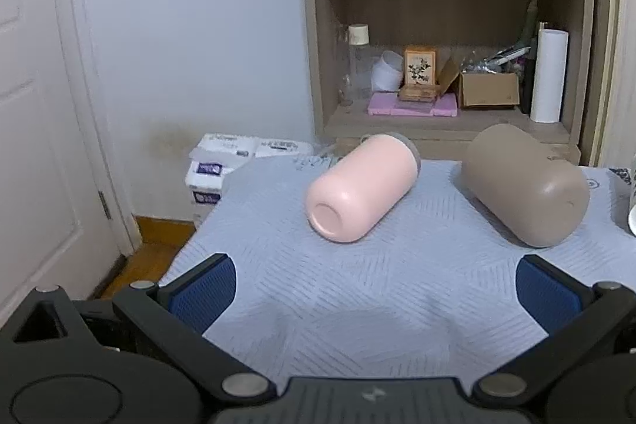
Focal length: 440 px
Input: What's the distance to the pale blue-white patterned cloth from the camera position?
Output: It's about 11.7 inches away.
Input: What's the range from the camera to the pink tumbler?
Output: Looks like 13.2 inches.
Input: For a 3 inches opening, is the pink tumbler narrow enough? (yes/no)
Output: yes
Input: Can you estimate how far the pale blue-white patterned cloth near (419, 297) is from the pink tumbler near (354, 194)?
Output: I get 3.7 inches.
